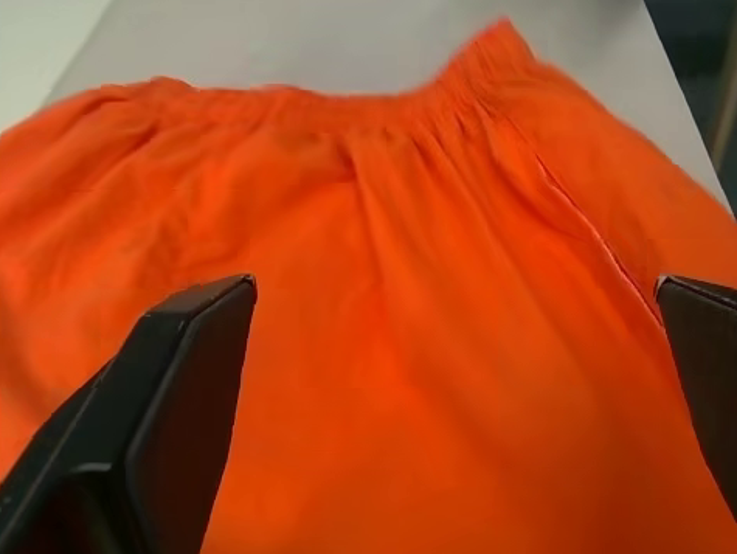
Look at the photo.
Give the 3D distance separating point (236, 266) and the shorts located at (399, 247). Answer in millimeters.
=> 66 mm
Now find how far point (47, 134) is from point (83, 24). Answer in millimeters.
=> 204 mm
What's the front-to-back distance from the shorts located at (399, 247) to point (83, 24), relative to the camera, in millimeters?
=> 248 mm
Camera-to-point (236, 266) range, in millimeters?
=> 244 mm
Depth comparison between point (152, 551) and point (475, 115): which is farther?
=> Point (475, 115)
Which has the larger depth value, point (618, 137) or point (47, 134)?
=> Point (47, 134)
